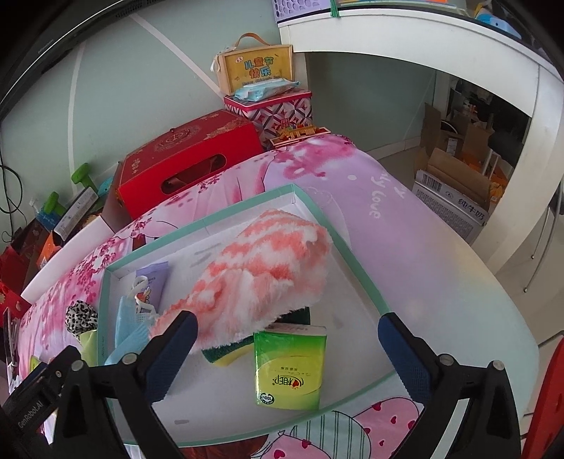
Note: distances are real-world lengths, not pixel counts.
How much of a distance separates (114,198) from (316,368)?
534mm

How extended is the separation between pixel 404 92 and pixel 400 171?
485 mm

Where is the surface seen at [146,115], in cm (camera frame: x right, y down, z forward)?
(-41.1, -39.3, 44.9)

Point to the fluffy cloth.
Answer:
[261, 272]

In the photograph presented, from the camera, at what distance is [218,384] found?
160mm

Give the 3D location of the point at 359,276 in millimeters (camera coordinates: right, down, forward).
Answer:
(66, 25, 186)

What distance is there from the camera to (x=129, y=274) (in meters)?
0.249

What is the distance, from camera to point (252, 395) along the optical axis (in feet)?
0.498

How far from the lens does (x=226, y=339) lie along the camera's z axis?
4.90 inches

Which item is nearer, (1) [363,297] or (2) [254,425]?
(2) [254,425]

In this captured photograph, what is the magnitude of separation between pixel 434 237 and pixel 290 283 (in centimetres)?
21.0

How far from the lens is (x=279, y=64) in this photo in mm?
452

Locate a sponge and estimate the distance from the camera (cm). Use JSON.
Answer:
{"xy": [226, 355], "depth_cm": 15.1}

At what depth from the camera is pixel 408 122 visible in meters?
1.029

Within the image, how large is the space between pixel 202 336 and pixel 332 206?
21.4cm

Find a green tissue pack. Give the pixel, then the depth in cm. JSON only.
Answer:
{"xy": [291, 367], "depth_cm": 12.7}

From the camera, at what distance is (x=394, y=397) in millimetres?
132

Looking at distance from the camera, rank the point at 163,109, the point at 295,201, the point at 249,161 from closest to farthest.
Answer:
the point at 295,201
the point at 249,161
the point at 163,109

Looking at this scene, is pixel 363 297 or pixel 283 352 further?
pixel 363 297

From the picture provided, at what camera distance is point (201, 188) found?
0.341 meters

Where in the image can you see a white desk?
(458,39)
